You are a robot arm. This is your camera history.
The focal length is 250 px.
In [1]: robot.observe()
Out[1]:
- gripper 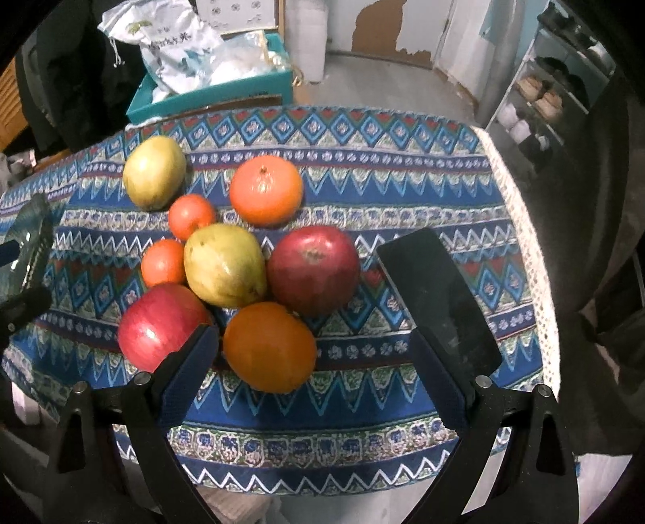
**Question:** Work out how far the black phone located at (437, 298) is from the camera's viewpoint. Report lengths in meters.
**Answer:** 0.198 meters.

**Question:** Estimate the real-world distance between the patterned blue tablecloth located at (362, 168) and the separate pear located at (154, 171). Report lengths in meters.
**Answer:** 0.219 meters.

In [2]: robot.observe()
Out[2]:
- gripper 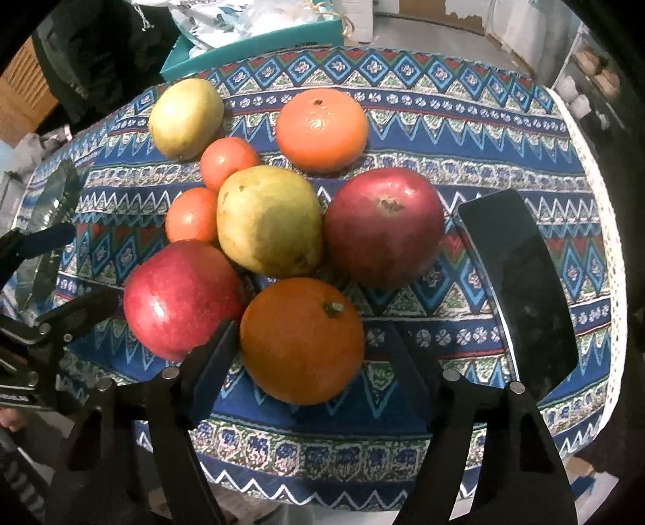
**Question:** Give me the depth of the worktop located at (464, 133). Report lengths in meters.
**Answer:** 0.173 meters.

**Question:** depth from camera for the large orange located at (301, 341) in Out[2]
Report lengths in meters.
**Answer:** 0.096 meters.

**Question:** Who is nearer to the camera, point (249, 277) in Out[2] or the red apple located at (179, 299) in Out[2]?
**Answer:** The red apple located at (179, 299) in Out[2].

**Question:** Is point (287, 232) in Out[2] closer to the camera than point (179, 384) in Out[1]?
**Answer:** Nope.

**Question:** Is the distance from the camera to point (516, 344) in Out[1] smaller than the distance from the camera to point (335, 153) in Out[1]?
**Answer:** Yep.

